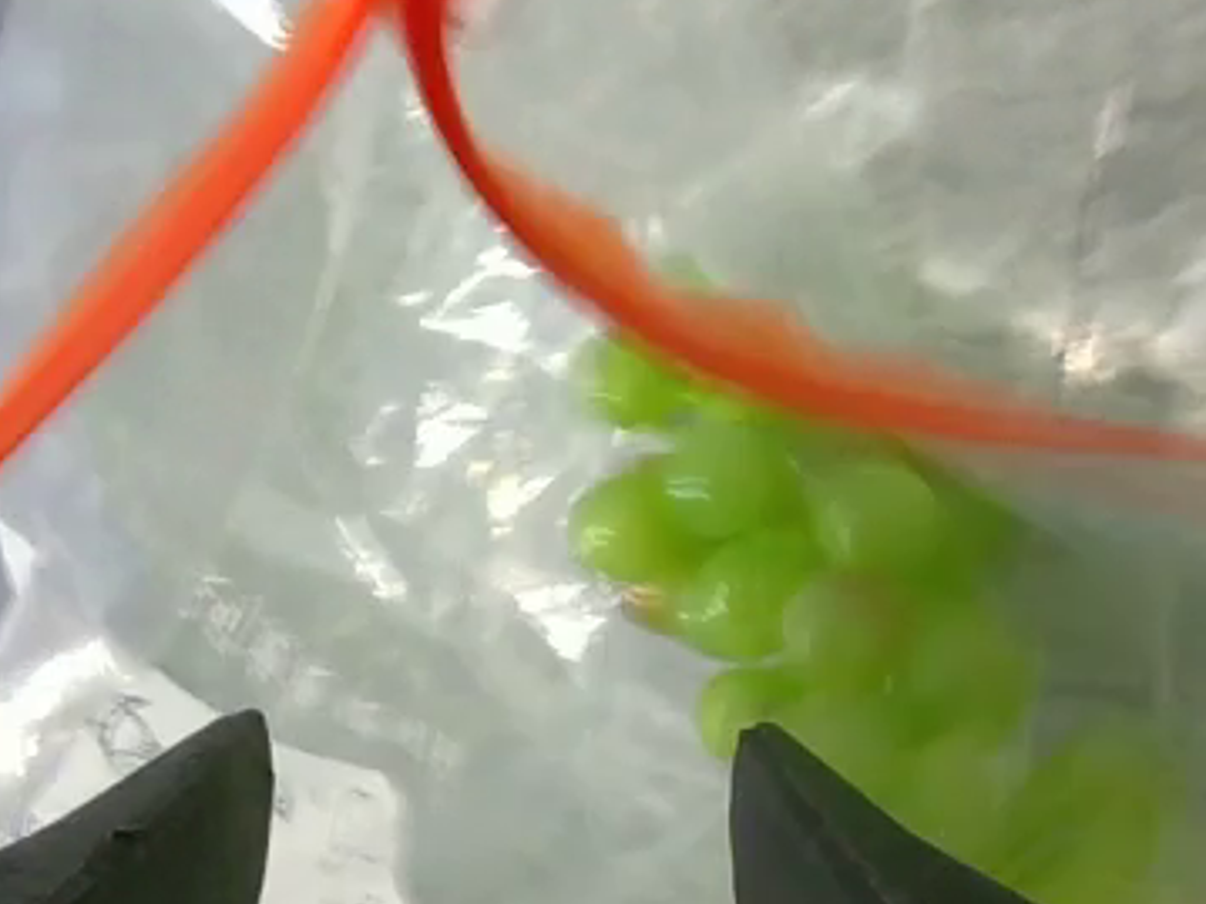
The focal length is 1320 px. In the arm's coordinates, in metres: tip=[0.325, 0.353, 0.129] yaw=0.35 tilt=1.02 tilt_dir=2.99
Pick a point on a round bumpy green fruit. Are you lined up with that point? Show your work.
Round bumpy green fruit: pixel (727, 613)
Where the gripper would land if lowered straight down: (870, 610)
Gap right in the picture ≈ -0.014 m
Gap up in the picture ≈ -0.002 m
Picture right, in the arm's axes = (cos(yaw), sin(yaw)) = (cos(0.35), sin(0.35)) = (0.939, 0.343)
Picture up, in the arm's axes = (-sin(yaw), cos(yaw)) = (-0.343, 0.939)
Move = gap right · picture right + gap up · picture up = -0.014 · (0.939, 0.343) + (-0.002) · (-0.343, 0.939) = (-0.012, -0.007) m
Target = tip + move = (0.325, 0.353) + (-0.012, -0.007) = (0.313, 0.346) m
Distance to move = √((-0.012)² + (-0.007)²) = 0.014 m
Lined up (within 0.02 m)? 0.014 < 0.02, so yes
